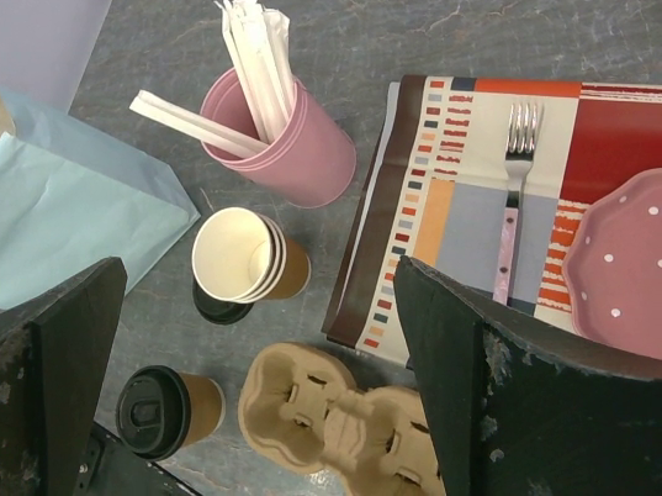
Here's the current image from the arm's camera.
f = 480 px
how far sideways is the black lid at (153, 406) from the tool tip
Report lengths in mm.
left 106 mm

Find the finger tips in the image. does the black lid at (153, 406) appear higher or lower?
lower

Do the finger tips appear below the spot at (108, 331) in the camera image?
no

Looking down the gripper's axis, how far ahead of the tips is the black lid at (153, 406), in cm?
7.1 cm

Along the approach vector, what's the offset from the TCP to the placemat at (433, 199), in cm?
23.8 cm

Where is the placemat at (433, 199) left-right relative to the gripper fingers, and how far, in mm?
right 175 mm

